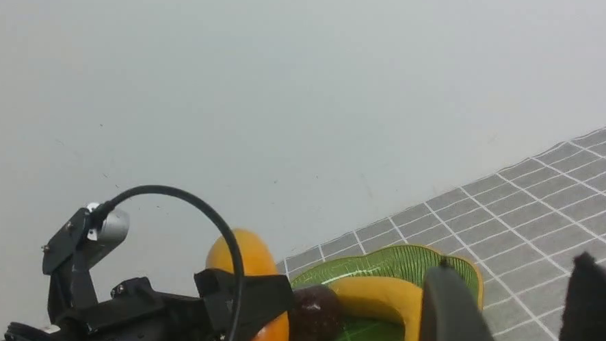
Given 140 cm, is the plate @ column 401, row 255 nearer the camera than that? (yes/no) yes
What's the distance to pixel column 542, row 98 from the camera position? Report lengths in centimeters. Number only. 79.3
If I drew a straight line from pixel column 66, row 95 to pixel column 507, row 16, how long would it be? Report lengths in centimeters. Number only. 53.1
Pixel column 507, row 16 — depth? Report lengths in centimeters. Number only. 75.0
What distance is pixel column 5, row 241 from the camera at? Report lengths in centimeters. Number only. 78.2
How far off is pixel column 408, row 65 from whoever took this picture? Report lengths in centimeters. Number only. 75.9
